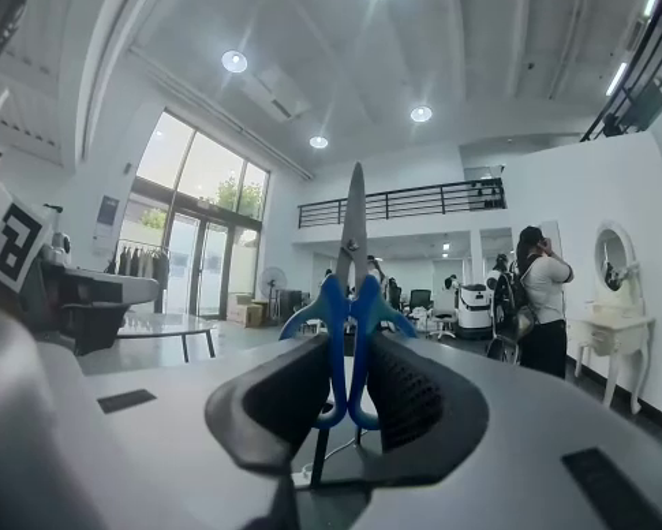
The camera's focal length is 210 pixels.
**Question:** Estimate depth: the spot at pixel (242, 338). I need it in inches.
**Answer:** 150.4 inches

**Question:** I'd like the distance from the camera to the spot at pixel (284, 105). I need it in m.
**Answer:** 3.921 meters

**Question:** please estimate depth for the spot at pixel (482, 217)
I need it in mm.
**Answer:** 3971 millimeters

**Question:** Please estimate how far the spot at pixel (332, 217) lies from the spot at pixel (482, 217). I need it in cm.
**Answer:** 417.0 centimeters

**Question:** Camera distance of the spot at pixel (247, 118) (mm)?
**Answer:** 4540 millimeters

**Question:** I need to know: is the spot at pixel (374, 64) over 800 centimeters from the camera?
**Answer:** no

